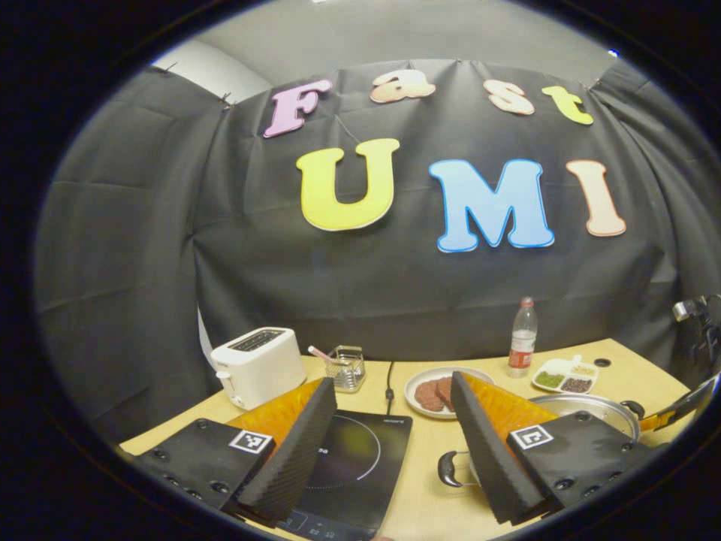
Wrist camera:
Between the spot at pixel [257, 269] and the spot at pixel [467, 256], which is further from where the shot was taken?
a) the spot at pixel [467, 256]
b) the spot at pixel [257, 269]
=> b) the spot at pixel [257, 269]
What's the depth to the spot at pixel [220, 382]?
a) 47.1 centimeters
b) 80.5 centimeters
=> b) 80.5 centimeters
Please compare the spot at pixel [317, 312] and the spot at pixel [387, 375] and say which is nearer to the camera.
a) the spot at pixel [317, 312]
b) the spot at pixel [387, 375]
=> b) the spot at pixel [387, 375]
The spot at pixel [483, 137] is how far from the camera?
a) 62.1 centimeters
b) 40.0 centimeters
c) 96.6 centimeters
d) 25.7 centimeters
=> a) 62.1 centimeters
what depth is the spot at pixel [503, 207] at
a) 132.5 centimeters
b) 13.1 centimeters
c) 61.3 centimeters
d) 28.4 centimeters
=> c) 61.3 centimeters
